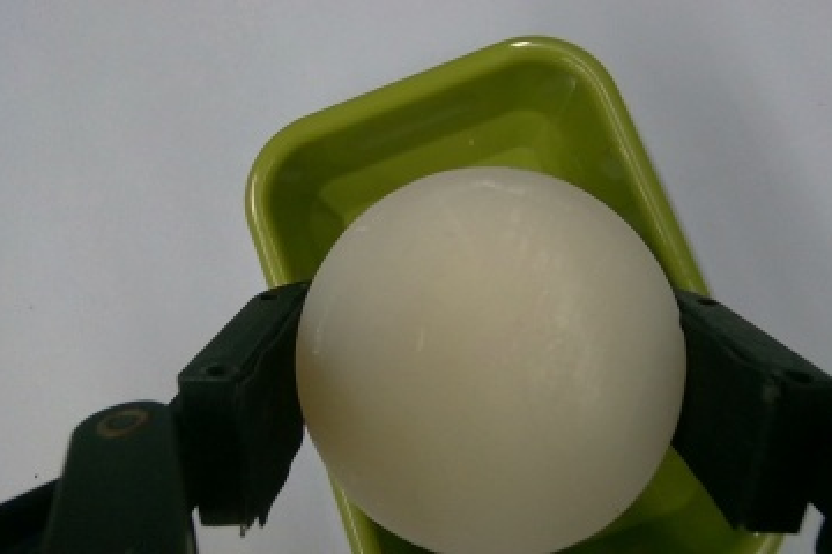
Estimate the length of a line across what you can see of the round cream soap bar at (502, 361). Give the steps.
Real size ≈ 6.1 cm
Edges: (296, 361), (682, 361)
Apparent size = 682 − 296 = 386 px
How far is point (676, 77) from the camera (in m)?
0.152
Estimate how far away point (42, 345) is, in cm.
15.9
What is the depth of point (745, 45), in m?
0.152
